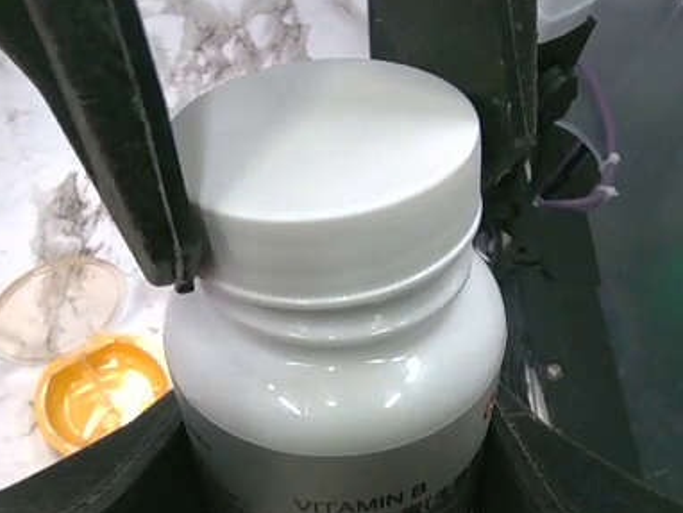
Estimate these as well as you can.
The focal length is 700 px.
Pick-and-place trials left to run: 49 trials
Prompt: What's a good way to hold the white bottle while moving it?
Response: Grip its sides gently but firmly.

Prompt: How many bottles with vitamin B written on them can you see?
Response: There is one bottle labelled vitamin B.

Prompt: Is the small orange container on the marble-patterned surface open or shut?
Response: The orange container is open.

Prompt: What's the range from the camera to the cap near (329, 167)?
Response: 78 mm.

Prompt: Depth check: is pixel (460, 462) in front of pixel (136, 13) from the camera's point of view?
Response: No.

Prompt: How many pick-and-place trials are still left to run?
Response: There are 49 trials left to run.

